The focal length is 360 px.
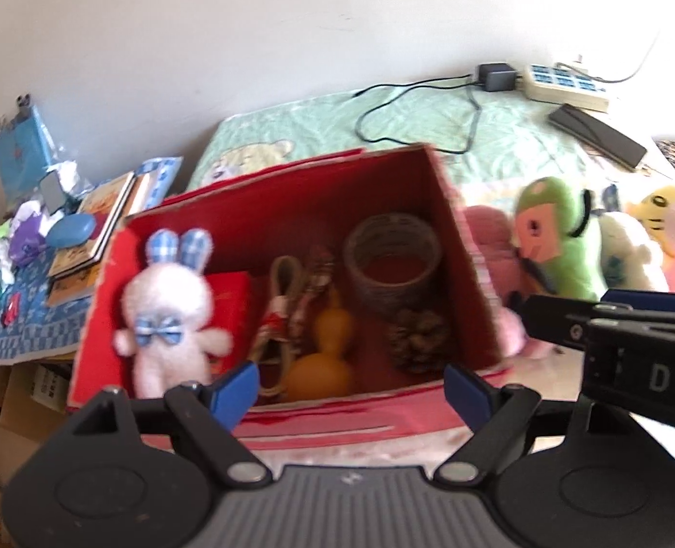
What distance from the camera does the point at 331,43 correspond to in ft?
1.729

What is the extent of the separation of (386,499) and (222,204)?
0.940ft

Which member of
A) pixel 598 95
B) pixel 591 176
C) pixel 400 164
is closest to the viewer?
pixel 400 164

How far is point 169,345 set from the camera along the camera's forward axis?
256 mm

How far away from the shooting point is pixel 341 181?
0.290m

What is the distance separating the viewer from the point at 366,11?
1.564 feet

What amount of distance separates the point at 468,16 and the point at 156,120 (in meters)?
0.628

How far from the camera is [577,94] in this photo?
0.437 metres

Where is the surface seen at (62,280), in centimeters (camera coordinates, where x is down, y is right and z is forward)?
(0.9, -48.0, 49.2)

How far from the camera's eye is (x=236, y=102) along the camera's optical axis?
61.8 cm

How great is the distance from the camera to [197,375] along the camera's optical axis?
0.258 metres

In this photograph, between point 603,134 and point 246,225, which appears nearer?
point 246,225

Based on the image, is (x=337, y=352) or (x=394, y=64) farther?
(x=394, y=64)

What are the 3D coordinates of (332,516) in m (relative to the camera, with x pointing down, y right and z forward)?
(0.039, -0.001, 0.049)

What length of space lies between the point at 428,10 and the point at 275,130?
336 millimetres

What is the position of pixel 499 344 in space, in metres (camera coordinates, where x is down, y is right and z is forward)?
(0.035, 0.080, 0.163)

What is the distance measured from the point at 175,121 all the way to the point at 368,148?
16.97 inches

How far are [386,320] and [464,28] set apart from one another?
525 mm

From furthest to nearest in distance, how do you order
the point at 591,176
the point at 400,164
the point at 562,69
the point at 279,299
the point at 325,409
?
the point at 562,69
the point at 591,176
the point at 279,299
the point at 400,164
the point at 325,409

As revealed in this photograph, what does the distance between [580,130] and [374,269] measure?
0.387 m

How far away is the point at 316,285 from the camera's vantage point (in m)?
0.342

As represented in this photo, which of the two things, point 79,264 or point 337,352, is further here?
point 79,264

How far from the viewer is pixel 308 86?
1.952ft
